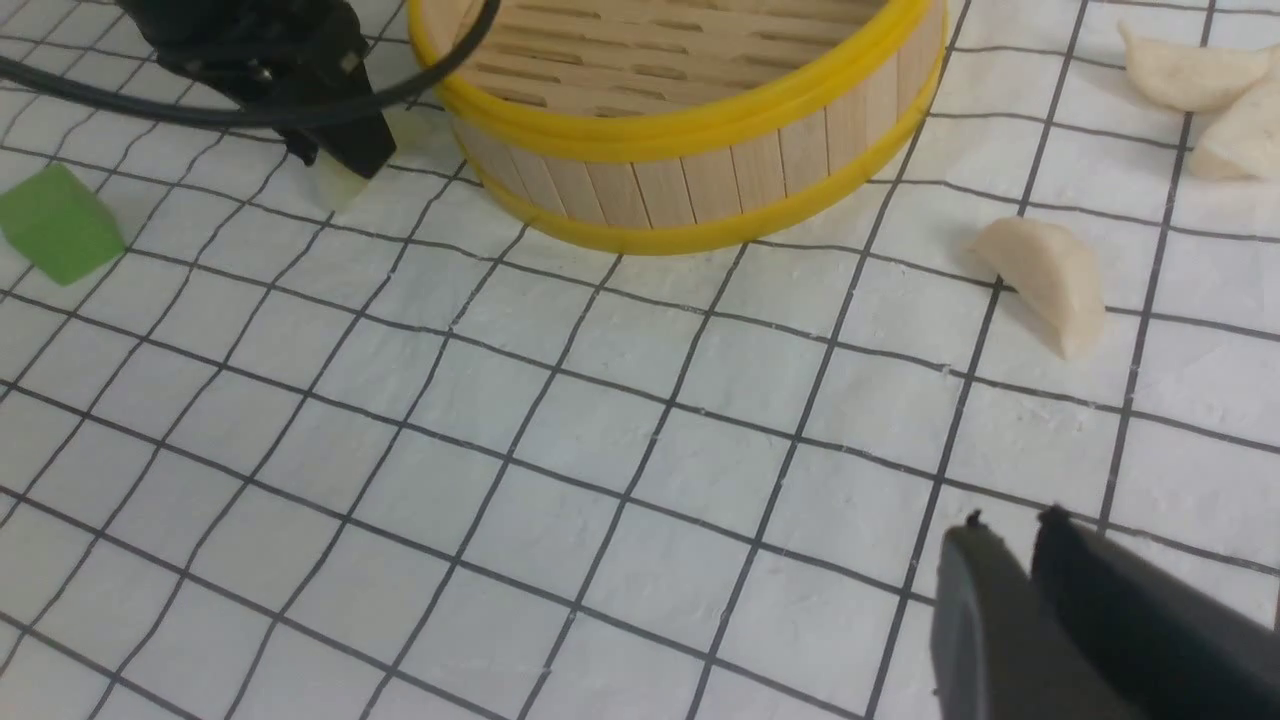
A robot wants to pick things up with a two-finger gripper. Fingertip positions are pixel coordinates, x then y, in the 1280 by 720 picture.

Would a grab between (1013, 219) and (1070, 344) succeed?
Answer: No

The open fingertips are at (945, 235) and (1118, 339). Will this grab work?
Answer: Yes

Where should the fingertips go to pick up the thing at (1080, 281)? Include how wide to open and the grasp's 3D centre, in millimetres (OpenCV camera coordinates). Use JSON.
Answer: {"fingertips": [[988, 306], [1100, 244]], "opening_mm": 47, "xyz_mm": [136, -36, 321]}

